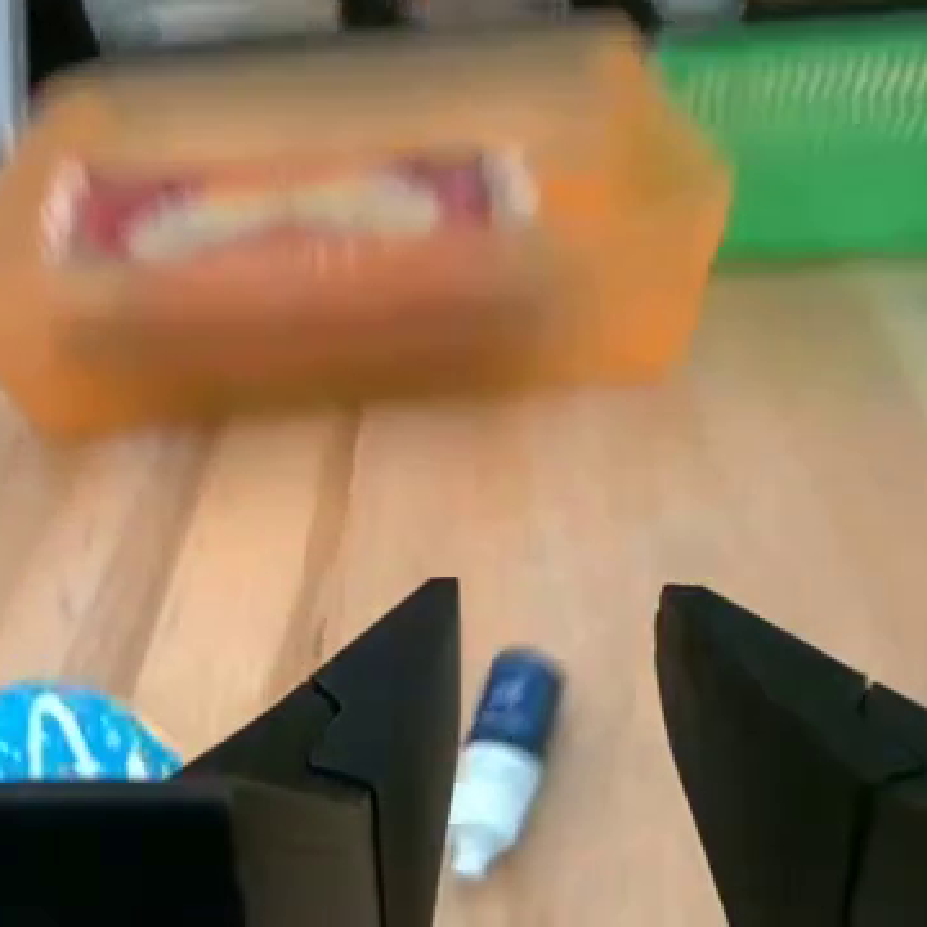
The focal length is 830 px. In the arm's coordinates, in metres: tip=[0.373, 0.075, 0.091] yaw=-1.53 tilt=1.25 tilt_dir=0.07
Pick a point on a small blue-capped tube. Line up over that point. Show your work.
Small blue-capped tube: at (498, 735)
Spot straight below the gripper: (575, 901)
Offset right in the image ≈ -0.013 m
Offset up in the image ≈ 0.028 m
Image right, in the arm's axes = (cos(yaw), sin(yaw)) = (cos(-1.53), sin(-1.53)) = (0.041, -0.999)
Image up, in the arm's axes = (-sin(yaw), cos(yaw)) = (0.999, 0.041)
Move = offset right * image right + offset up * image up = -0.013 * (0.041, -0.999) + 0.028 * (0.999, 0.041) = (0.027, 0.014) m
Goal = tip + move = (0.373, 0.075) + (0.027, 0.014) = (0.400, 0.089) m
Distance to move = sqrt(0.027^2 + 0.014^2) = 0.030 m
Lined up before moving (within 0.02 m)? 0.030 >= 0.02, so no
